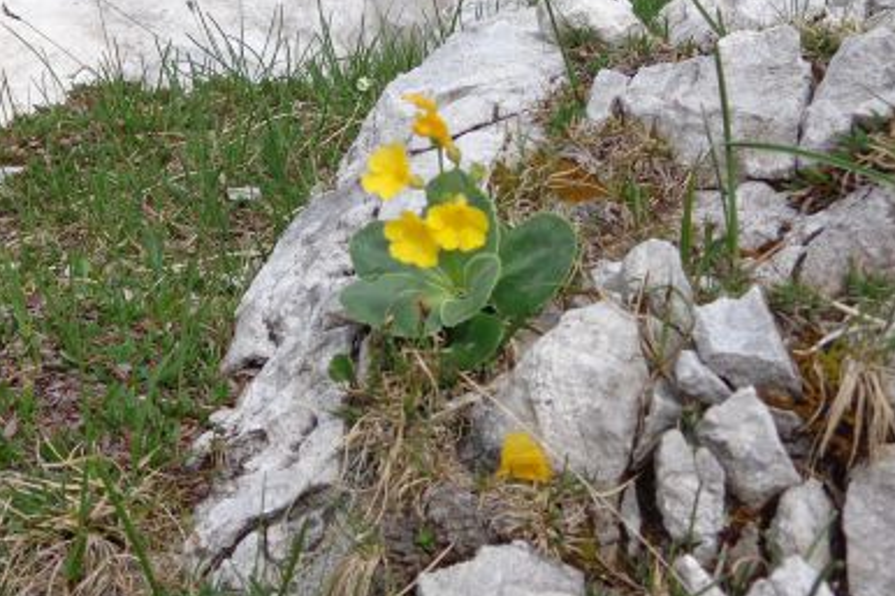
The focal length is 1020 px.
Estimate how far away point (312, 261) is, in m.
0.502
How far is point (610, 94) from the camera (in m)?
0.520
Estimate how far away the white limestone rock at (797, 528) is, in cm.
31.1
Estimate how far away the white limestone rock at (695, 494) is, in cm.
32.7
